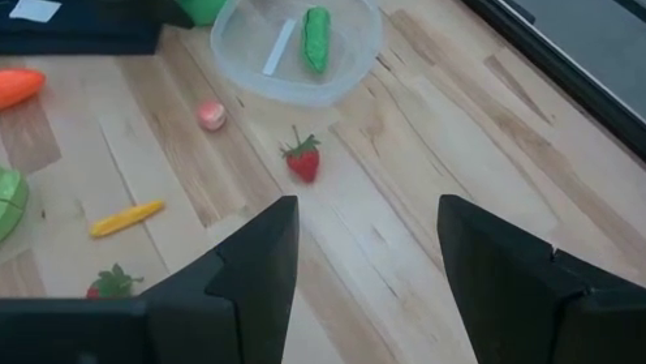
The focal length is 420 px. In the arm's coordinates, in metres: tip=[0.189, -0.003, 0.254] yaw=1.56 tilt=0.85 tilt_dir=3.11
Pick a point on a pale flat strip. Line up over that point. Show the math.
Pale flat strip: pixel (281, 45)
Spot straight below the gripper: (334, 316)
Offset right in the picture ≈ -0.061 m
Offset up in the picture ≈ 0.291 m
Picture right, in the arm's axes = (cos(yaw), sin(yaw)) = (cos(1.56), sin(1.56)) = (0.011, 1.000)
Picture up, in the arm's axes = (-sin(yaw), cos(yaw)) = (-1.000, 0.011)
Move = offset right × picture right + offset up × picture up = -0.061 × (0.011, 1.000) + 0.291 × (-1.000, 0.011) = (-0.292, -0.058) m
New position = tip + move = (0.189, -0.003) + (-0.292, -0.058) = (-0.103, -0.061) m
Distance to move = √((-0.292)² + (-0.058)²) = 0.298 m
Lined up before the move (within 0.02 m)? 0.298 ≥ 0.02, so no
